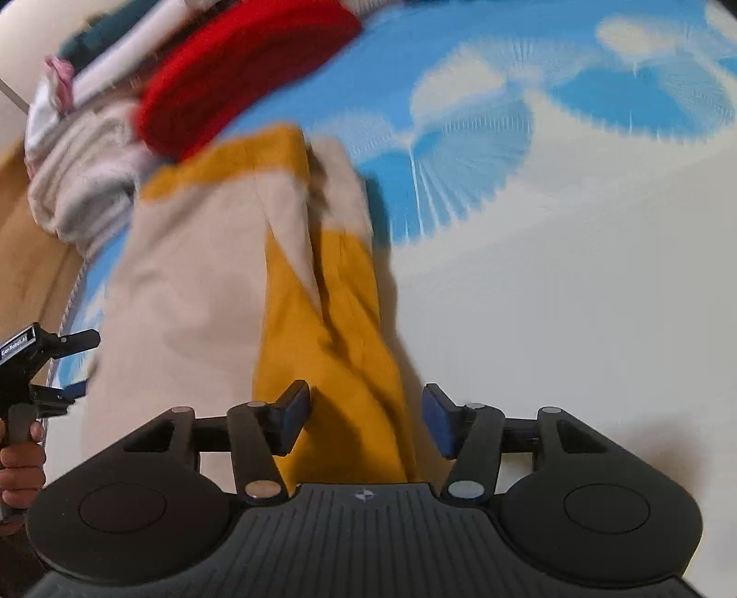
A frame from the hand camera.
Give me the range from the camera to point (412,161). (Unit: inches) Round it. 12
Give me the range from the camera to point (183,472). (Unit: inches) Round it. 2
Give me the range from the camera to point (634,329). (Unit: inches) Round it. 6
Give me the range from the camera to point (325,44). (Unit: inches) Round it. 22
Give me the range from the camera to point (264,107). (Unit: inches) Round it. 25
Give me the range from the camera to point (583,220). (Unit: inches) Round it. 8
